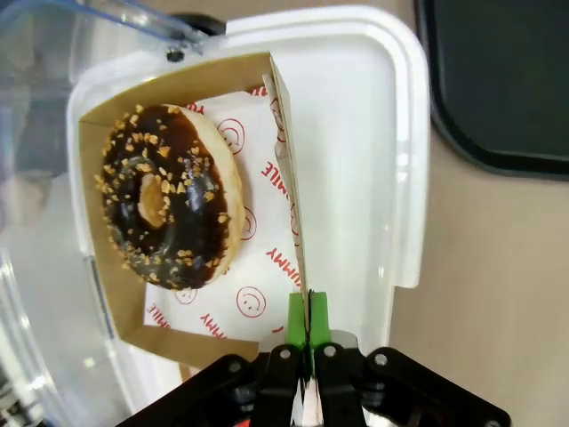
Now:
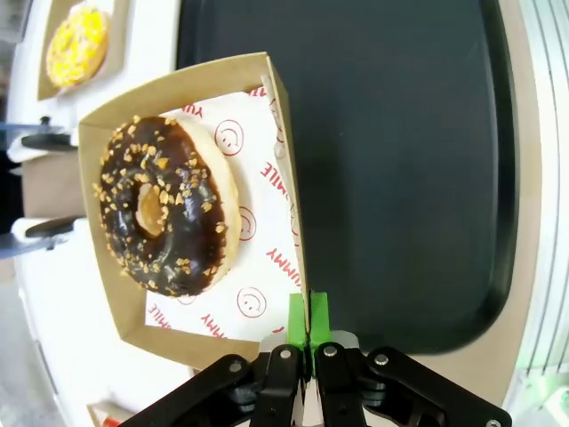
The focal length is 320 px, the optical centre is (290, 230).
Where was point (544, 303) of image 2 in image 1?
out of view
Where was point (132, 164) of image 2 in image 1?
moved
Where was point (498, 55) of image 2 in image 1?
out of view
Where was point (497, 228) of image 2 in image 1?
out of view
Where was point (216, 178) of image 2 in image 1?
moved
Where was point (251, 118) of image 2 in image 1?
moved
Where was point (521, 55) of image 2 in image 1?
out of view
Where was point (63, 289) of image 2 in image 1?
hidden
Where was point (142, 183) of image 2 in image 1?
moved
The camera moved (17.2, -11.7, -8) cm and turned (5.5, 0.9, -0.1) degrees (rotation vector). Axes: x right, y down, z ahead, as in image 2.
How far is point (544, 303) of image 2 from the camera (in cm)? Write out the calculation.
Same point in image 1: out of view, so can't triangulate
Depth ≈ 33.7 cm
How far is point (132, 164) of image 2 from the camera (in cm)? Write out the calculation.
Same point in image 1: it moved, so can't triangulate
Depth ≈ 15.3 cm
